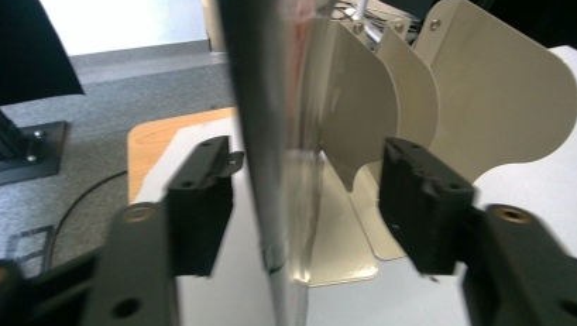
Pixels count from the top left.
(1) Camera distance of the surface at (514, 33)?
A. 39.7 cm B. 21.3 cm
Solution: B.
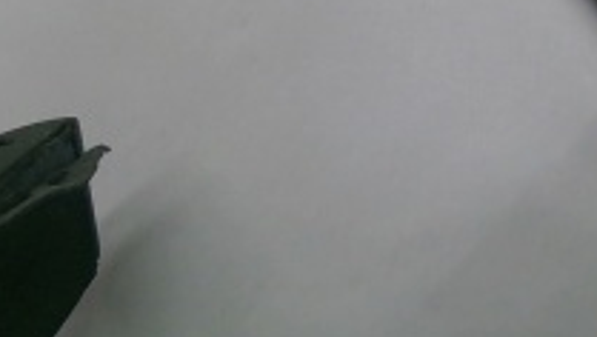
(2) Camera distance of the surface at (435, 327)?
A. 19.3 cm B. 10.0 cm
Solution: B.
